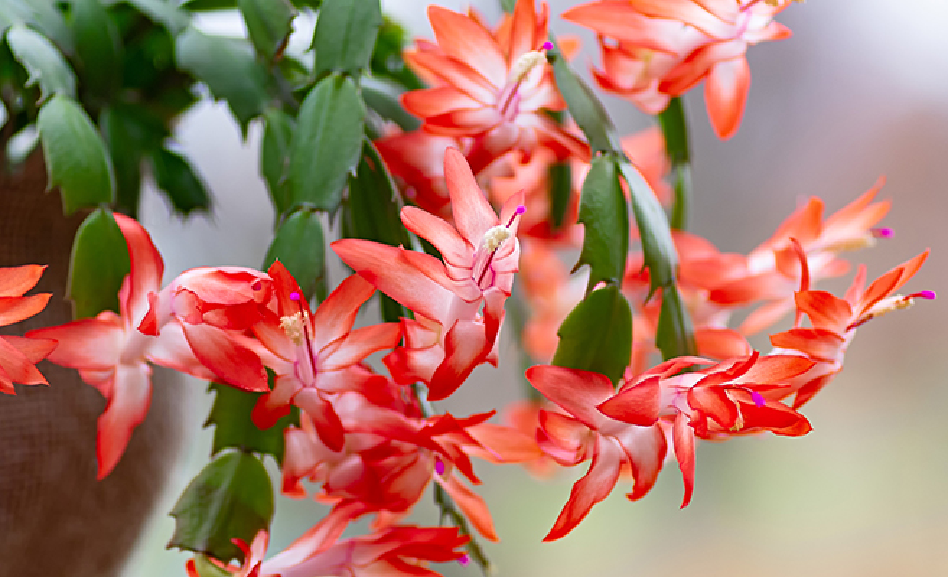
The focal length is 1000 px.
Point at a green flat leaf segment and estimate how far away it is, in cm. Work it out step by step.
Pixel: (326, 143)
Edges: (312, 206), (341, 75)
Apparent size = √((341 - 312)² + (206 - 75)²) = 134 px
Real size ≈ 4.1 cm
Depth = focal length × real size / apparent size = 1000 × 4.1 / 134 = 30.6 cm
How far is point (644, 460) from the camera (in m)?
0.28
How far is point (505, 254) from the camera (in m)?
0.26
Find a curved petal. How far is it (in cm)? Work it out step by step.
Pixel: (394, 276)
Edges: (336, 241), (446, 309)
Apparent size = √((446 - 336)² + (309 - 241)²) = 129 px
Real size ≈ 3.5 cm
Depth = focal length × real size / apparent size = 1000 × 3.5 / 129 = 27.1 cm
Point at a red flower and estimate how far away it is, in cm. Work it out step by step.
Pixel: (123, 349)
Edges: (103, 476), (140, 225)
Apparent size = √((140 - 103)² + (476 - 225)²) = 254 px
Real size ≈ 7.5 cm
Depth = focal length × real size / apparent size = 1000 × 7.5 / 254 = 29.5 cm
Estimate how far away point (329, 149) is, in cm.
30.5
